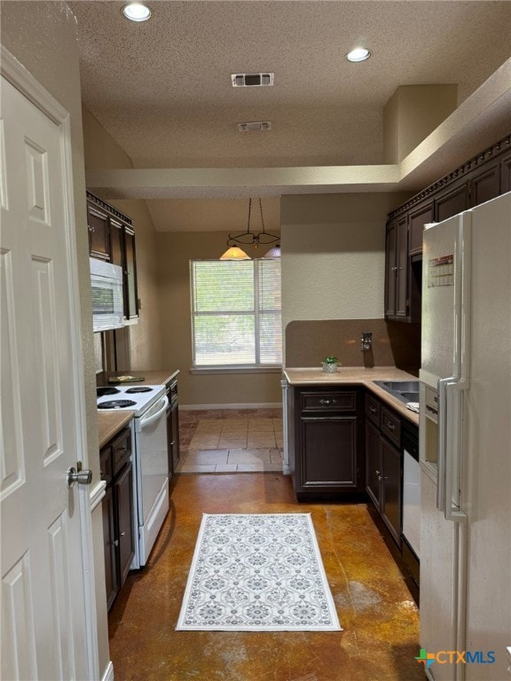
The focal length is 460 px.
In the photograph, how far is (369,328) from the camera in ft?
13.6

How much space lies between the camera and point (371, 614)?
2.26m

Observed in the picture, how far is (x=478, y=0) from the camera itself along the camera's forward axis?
2.23m

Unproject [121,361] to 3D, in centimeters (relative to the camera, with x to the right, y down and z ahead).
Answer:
(-132, 20, 447)

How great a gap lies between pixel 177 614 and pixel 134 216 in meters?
4.16

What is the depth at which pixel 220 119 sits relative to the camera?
3.72 metres

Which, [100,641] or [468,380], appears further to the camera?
[100,641]

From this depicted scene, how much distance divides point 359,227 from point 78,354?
3072 mm

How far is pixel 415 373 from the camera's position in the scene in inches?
153

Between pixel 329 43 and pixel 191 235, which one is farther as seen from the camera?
pixel 191 235

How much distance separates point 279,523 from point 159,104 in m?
3.21

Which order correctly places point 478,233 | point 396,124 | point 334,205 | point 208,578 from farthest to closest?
point 334,205 > point 396,124 > point 208,578 > point 478,233

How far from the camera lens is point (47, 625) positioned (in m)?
1.33

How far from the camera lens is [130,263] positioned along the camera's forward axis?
4.09 meters

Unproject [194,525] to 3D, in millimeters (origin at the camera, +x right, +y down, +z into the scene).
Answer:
(-433, 1319, 3244)

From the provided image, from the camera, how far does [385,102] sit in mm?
3496

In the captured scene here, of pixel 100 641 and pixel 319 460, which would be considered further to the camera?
pixel 319 460

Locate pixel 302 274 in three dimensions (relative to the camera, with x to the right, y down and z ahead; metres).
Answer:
(0.42, -0.59, 4.09)

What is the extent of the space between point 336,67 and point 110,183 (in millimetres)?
1835

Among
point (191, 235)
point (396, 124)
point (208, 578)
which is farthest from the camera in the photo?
point (191, 235)

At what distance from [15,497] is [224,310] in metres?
5.70

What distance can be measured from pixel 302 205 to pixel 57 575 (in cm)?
340

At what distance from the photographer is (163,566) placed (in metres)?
2.74
